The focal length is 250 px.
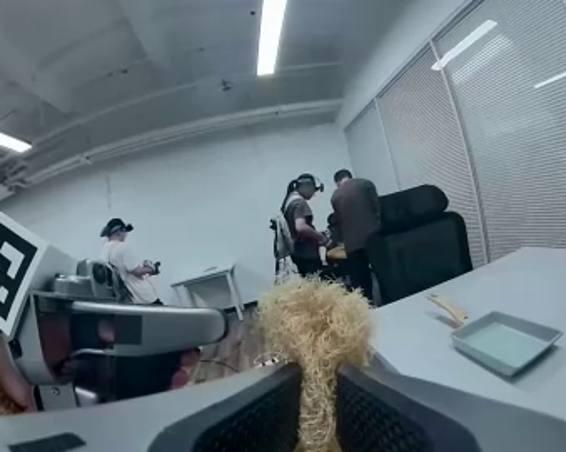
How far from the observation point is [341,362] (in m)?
0.095

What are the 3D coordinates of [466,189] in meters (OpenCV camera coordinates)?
(1.370, -0.302, 1.609)

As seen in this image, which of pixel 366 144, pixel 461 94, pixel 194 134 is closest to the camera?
pixel 461 94

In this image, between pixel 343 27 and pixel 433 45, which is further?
pixel 343 27

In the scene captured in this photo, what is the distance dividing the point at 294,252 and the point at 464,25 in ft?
6.960

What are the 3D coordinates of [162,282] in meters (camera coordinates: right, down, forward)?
(-1.721, 0.779, 3.462)

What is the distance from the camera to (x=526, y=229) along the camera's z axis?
3.799 ft

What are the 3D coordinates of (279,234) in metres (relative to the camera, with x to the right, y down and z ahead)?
(-0.030, 0.069, 2.143)

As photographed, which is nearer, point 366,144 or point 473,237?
point 473,237

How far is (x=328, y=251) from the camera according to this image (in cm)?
204.2

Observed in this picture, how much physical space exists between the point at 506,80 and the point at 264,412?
1.907 metres

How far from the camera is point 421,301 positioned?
72.5 cm

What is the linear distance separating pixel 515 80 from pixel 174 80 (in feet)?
11.327

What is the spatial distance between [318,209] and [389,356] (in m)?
3.040

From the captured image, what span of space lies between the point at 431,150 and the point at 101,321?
7.689 ft

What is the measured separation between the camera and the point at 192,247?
3.500m

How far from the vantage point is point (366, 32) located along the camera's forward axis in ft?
7.618

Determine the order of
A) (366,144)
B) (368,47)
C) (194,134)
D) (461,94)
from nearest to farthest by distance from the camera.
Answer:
1. (461,94)
2. (368,47)
3. (366,144)
4. (194,134)

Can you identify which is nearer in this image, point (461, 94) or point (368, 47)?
point (461, 94)

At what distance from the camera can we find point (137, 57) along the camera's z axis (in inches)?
98.54

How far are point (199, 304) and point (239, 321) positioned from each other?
642 millimetres

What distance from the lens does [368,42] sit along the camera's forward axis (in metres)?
2.365

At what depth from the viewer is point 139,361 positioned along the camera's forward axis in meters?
0.136
